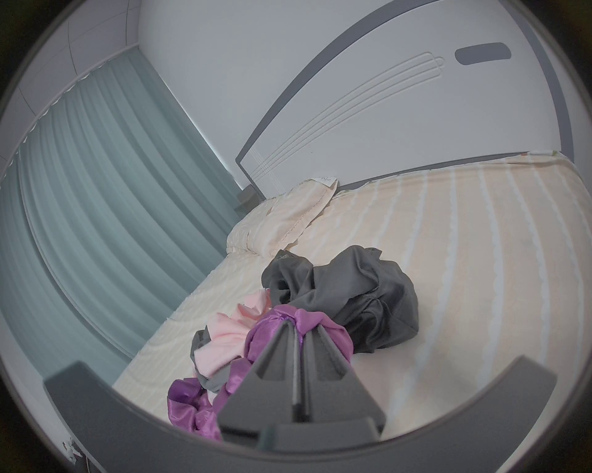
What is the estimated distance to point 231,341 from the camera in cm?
14.8

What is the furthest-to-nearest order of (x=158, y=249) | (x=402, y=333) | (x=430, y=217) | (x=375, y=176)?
(x=158, y=249) > (x=375, y=176) > (x=430, y=217) > (x=402, y=333)

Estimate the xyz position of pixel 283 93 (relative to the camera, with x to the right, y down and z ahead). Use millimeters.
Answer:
(-45, -544, 482)

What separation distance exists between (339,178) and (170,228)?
120.6 centimetres

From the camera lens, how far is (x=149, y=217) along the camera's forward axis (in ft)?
3.014

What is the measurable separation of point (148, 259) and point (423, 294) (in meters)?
1.467

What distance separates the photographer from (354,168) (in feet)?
1.769

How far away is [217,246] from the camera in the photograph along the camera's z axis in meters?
1.251

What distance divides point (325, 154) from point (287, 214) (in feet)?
0.943

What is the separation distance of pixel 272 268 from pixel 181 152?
1374 millimetres

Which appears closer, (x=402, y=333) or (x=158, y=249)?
(x=402, y=333)

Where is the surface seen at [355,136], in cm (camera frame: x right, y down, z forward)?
(19.6, -32.4, 44.6)

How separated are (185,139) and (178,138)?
6.2 centimetres

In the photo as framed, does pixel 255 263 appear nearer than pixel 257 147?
Yes

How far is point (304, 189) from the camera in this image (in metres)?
0.643

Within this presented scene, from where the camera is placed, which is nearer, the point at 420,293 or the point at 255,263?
the point at 420,293

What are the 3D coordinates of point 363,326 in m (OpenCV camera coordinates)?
(0.078, 0.104, 0.161)

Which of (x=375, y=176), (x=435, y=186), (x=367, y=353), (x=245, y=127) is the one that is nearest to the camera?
(x=367, y=353)

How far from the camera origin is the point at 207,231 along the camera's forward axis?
47.38 inches

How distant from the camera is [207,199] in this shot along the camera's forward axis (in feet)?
3.957

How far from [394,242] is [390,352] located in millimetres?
205

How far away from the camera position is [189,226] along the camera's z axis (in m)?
1.107

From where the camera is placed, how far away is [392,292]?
0.453 feet
